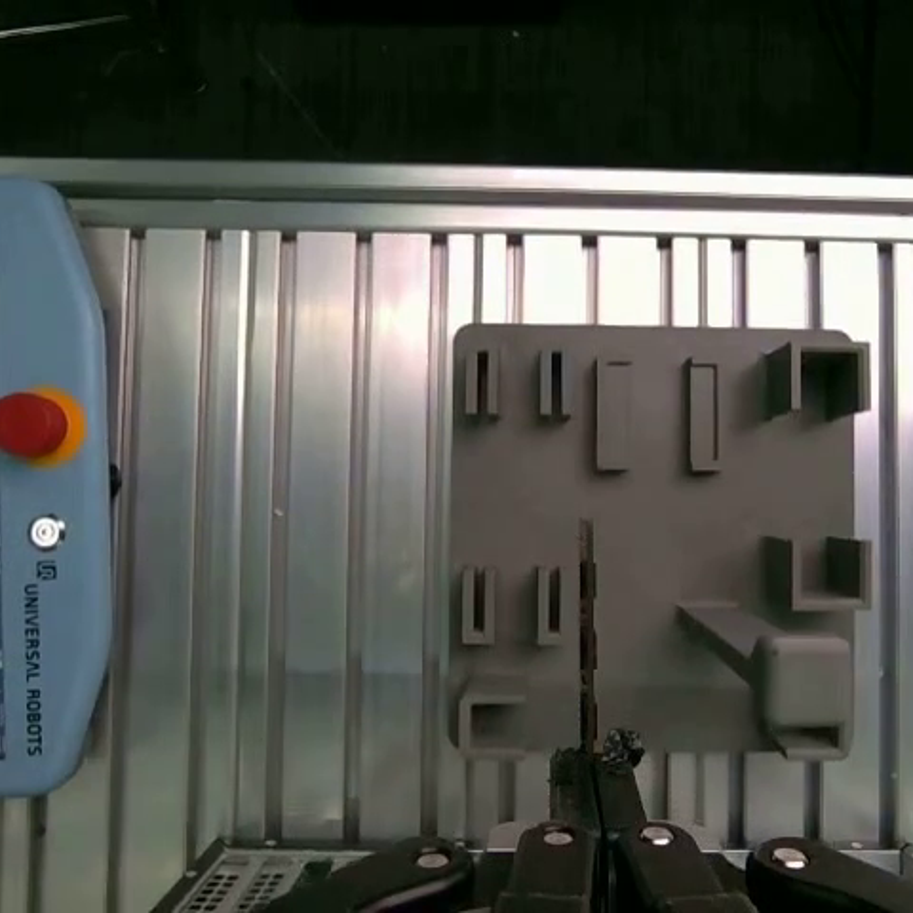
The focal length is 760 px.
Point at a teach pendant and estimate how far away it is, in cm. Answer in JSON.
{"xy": [10, 573], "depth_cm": 34.8}
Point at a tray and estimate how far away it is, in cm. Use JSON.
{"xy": [695, 573], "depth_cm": 38.5}
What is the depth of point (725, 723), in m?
0.383
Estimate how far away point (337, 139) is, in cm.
120.0
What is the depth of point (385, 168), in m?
0.395
